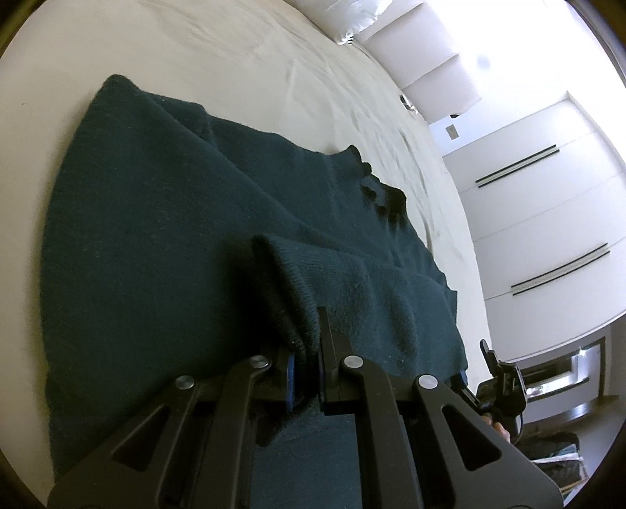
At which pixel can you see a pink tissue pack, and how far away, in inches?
This photo doesn't show any pink tissue pack.

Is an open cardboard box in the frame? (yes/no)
No.

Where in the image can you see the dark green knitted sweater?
(164, 250)

